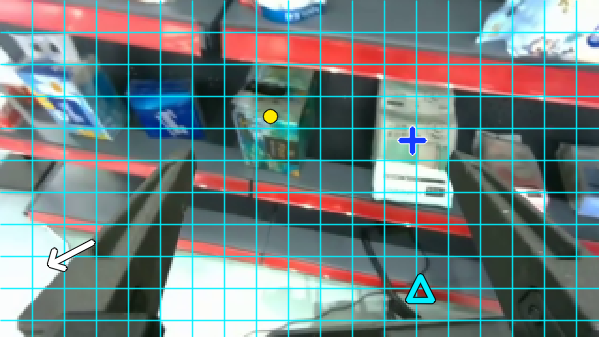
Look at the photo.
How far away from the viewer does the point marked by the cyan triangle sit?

It's 1.026 m away.

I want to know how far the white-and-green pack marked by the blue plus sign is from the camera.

The white-and-green pack marked by the blue plus sign sits about 0.729 m away.

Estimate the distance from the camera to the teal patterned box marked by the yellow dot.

I'd say 0.636 m.

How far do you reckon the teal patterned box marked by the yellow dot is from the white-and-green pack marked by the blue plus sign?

They're about 0.326 m apart.

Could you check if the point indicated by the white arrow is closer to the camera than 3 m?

yes

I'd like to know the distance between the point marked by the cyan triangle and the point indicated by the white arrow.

Somewhere around 1.553 m.

